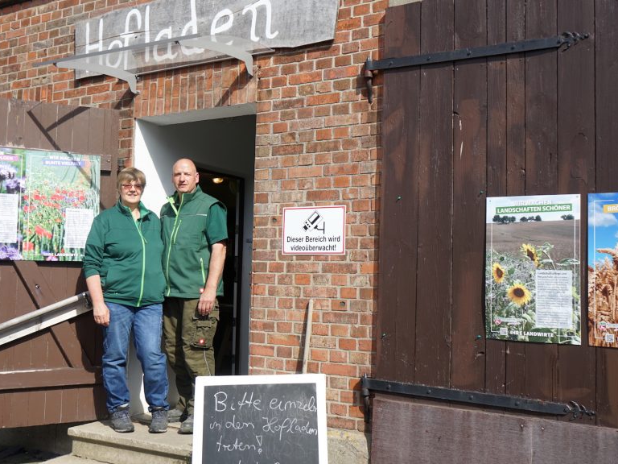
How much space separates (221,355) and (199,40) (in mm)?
3547

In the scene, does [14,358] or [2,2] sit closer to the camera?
[14,358]

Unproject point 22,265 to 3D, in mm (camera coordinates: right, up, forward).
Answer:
(-2066, -241, 5203)

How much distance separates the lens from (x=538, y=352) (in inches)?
149

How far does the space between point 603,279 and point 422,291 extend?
1.03 m

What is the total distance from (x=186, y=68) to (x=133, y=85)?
0.53 m

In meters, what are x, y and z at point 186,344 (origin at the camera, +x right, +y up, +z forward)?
(-0.84, -0.77, 4.87)

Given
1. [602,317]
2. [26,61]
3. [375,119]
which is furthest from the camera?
[26,61]

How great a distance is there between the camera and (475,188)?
403 cm

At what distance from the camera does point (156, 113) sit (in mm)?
5518

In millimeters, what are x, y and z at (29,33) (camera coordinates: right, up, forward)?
(-2475, 1758, 6373)

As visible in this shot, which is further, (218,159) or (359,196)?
(218,159)

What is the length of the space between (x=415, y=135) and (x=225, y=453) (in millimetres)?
2117

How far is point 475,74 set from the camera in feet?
13.4

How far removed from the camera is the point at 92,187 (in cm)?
549

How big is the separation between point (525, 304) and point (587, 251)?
0.43 metres

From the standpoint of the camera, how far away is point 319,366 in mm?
4536

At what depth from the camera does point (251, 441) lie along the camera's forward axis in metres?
3.76

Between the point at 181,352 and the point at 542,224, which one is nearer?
the point at 542,224

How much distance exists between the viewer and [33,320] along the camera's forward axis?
5200mm

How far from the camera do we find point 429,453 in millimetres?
4030

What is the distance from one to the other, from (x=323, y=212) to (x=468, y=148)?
106 cm

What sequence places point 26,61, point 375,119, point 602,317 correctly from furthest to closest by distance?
point 26,61
point 375,119
point 602,317
